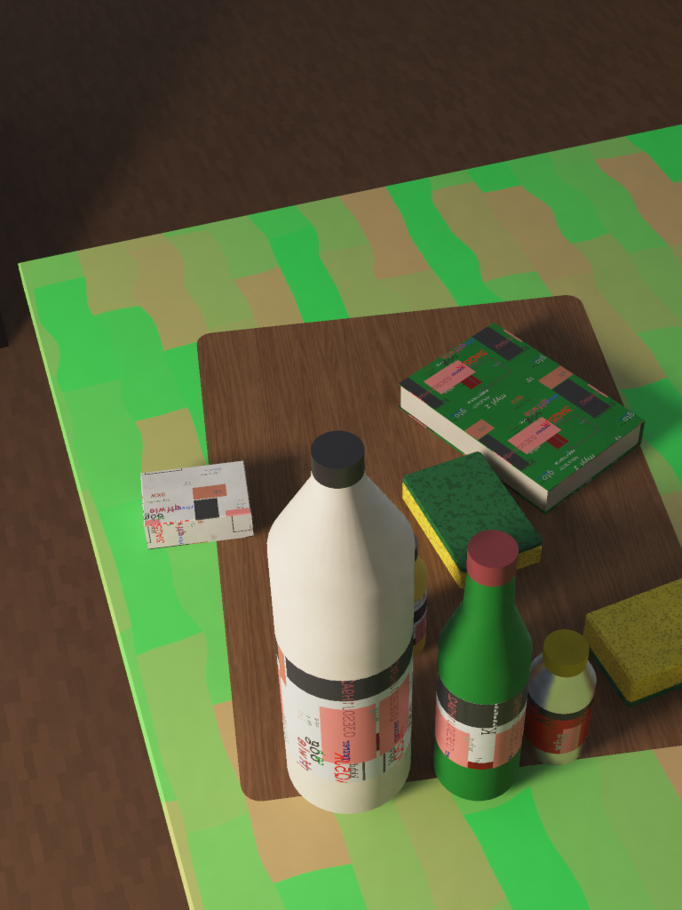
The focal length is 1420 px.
- camera to the book seen at (x=521, y=416) distance pls
- 121.2 centimeters.
- Ranking the bottle seen at (x=559, y=699) and the sponge seen at (x=467, y=510) by distance from the camera, which comes out farther?
- The sponge.
- The box seen at (x=196, y=505) — depth?
- 114.9 centimeters.
- Report the depth value at the surface at (x=261, y=665).
- 107.1 centimeters.
